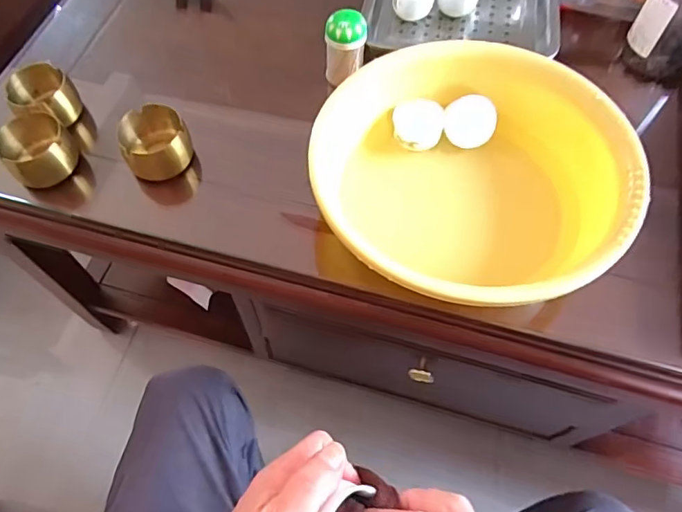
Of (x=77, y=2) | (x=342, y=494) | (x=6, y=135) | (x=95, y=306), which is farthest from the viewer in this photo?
(x=95, y=306)

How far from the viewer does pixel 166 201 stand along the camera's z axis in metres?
0.61

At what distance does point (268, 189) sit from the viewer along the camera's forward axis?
853 millimetres

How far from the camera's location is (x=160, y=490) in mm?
496

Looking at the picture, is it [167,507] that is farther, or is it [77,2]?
[77,2]

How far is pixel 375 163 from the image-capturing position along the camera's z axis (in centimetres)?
56.8

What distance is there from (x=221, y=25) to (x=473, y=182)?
0.47 meters

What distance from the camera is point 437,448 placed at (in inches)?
38.90

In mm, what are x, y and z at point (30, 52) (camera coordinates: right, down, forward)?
(-436, -285, 682)

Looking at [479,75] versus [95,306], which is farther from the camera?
[95,306]

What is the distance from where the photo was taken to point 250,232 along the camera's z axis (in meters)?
0.86

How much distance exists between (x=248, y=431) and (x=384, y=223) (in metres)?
0.29

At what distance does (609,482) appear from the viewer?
948 millimetres

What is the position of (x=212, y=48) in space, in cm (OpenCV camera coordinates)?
(-20.1, -32.0, 77.6)

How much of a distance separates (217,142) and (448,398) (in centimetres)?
58.1

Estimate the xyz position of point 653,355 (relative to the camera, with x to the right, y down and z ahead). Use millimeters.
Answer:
(300, 96, 532)

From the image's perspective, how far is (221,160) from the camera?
825 mm

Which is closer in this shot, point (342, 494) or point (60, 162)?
point (342, 494)

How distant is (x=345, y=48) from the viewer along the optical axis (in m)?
0.59

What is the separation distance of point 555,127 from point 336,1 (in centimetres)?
42.9

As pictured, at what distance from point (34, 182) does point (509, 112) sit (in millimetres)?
530

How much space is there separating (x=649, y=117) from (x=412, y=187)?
36.9cm

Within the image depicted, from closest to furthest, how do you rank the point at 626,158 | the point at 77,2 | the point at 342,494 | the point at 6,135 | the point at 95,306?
the point at 342,494 → the point at 626,158 → the point at 6,135 → the point at 77,2 → the point at 95,306
